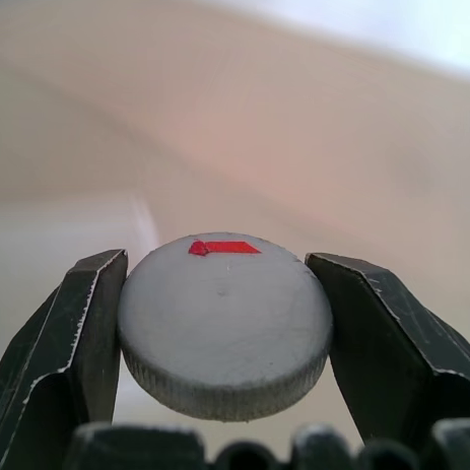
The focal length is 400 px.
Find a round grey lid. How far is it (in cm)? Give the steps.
Pixel: (223, 323)
Opposite edges: (117, 317), (331, 335)
Size in the image = sqrt((331 - 117)**2 + (335 - 317)**2) = 215 px
Real size ~ 4.4 cm
Depth = focal length * real size / size in the image = 400 * 4.4 / 215 = 8.2 cm
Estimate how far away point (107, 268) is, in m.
0.083
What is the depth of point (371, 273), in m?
0.076
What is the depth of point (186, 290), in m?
0.088
